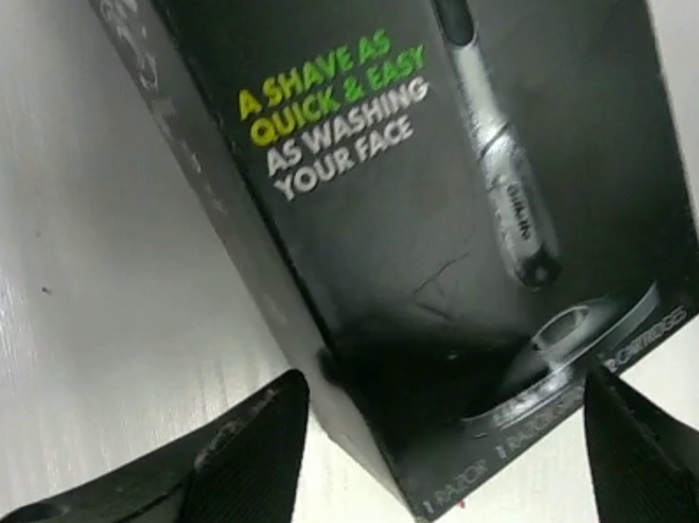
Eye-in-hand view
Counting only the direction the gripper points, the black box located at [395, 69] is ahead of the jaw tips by 1.1 inches.
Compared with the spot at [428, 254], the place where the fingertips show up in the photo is lower.
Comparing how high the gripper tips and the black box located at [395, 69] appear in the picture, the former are lower.
